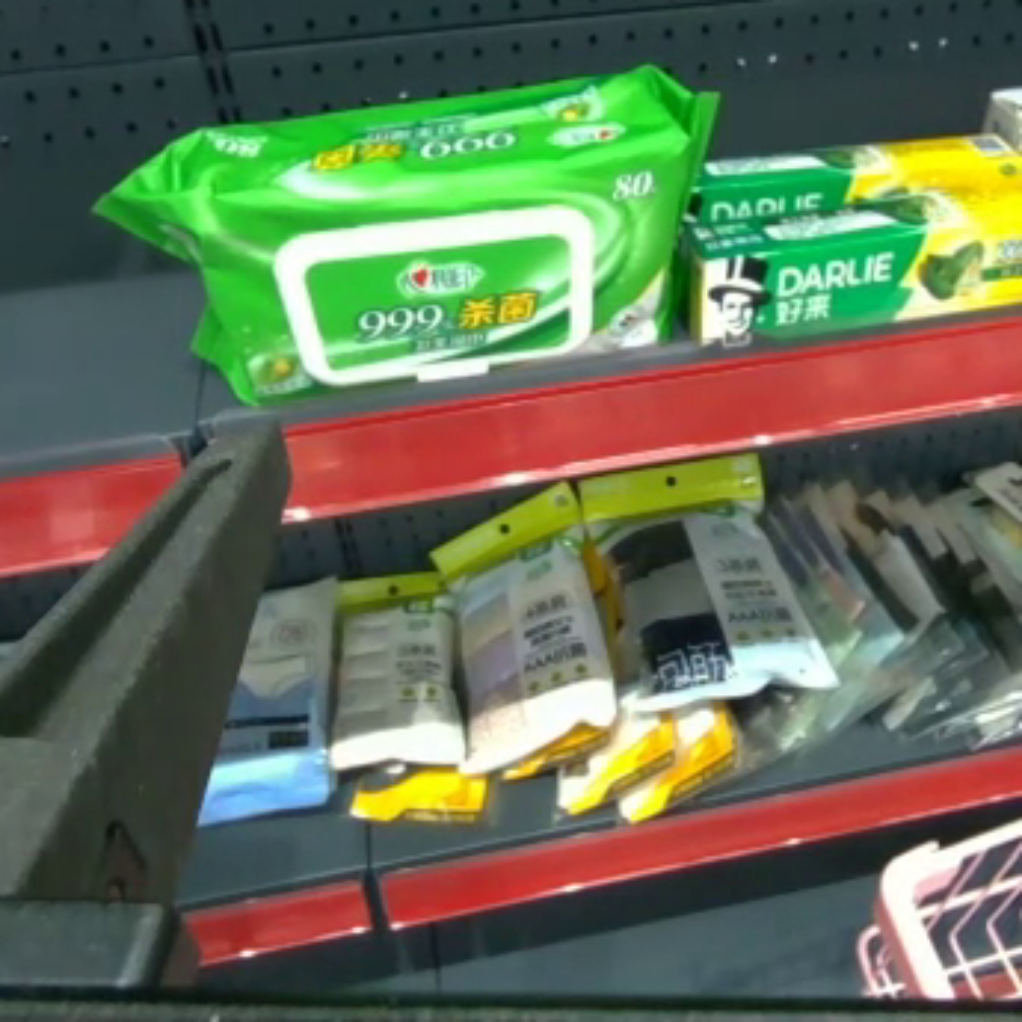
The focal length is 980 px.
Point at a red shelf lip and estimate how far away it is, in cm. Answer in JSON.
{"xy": [659, 416], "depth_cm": 44.1}
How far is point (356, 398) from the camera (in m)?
0.40
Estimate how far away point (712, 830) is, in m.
0.87
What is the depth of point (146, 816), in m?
0.09
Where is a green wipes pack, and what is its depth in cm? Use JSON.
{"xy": [428, 238], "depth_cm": 35.3}
